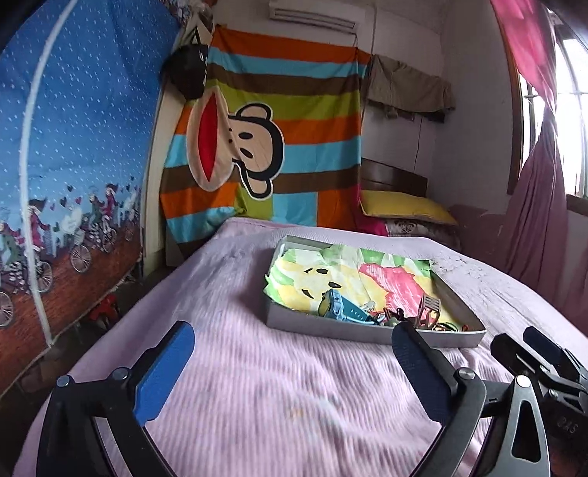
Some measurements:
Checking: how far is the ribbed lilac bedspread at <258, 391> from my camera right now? 0.16 meters
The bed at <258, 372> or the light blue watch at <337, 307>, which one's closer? the bed
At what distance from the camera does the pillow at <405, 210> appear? 1.30 meters
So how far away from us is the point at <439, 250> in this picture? 0.61 meters
